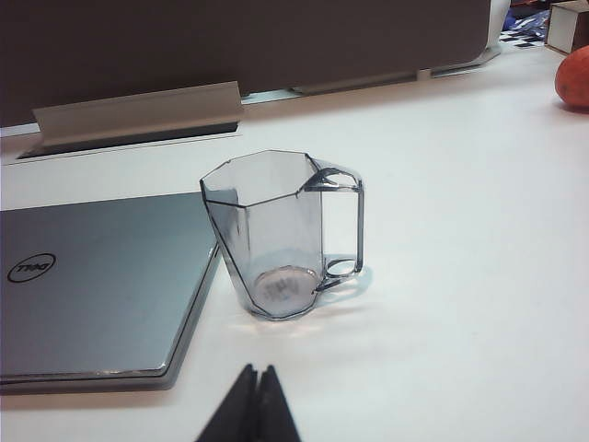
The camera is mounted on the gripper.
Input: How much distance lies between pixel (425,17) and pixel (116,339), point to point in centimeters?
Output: In the real scene, pixel (425,17) and pixel (116,339) are separated by 64.3 centimetres, point to point.
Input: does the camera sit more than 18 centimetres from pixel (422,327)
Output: Yes
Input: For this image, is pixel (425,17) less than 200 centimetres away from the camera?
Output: Yes
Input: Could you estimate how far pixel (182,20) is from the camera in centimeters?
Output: The range from the camera to pixel (182,20) is 67.2 centimetres.
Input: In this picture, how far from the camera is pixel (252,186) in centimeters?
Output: The distance from the camera to pixel (252,186) comes out to 30.6 centimetres.
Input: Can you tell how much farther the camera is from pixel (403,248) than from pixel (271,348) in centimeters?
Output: The extra depth of pixel (403,248) over pixel (271,348) is 7.0 centimetres.
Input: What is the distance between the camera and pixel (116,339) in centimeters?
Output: Pixel (116,339) appears at a camera distance of 28.2 centimetres.
